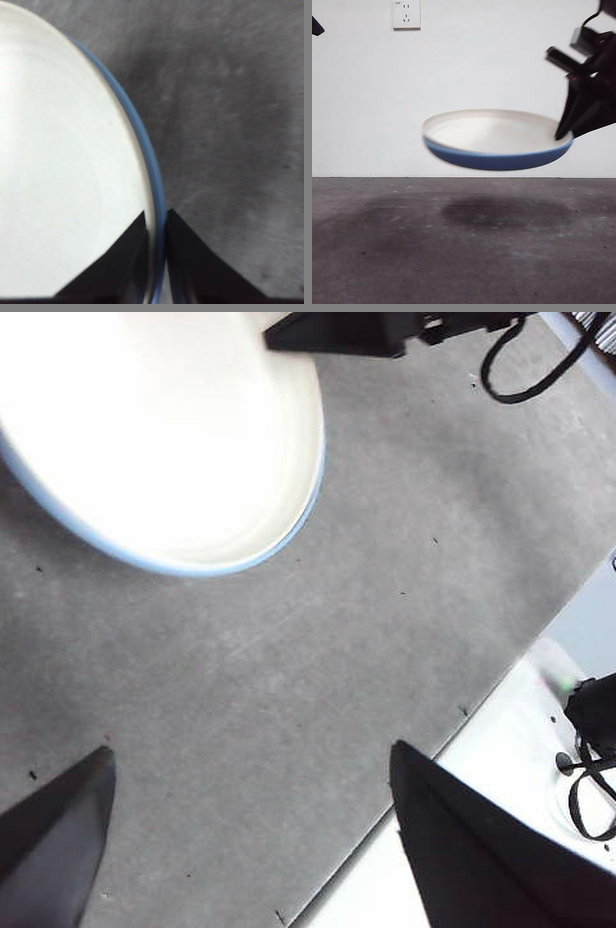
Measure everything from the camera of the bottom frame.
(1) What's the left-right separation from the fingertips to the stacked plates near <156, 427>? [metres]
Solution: Left by 0.056 metres
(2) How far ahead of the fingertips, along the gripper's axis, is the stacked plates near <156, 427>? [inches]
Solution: Approximately 9.4 inches
